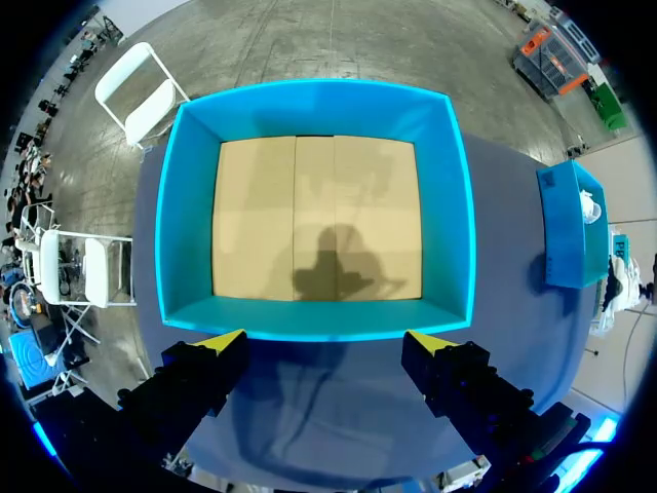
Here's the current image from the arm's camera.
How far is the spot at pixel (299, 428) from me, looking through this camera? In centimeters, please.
34.4 centimeters from the camera.
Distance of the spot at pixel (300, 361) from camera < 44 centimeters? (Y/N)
Y
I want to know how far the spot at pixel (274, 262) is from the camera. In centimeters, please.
33.7 centimeters, roughly.
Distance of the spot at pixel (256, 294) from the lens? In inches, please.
13.3 inches from the camera.
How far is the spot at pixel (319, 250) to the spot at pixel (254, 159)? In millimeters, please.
The distance is about 193 millimeters.
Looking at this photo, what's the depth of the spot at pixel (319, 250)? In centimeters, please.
Estimated at 33.7 centimeters.
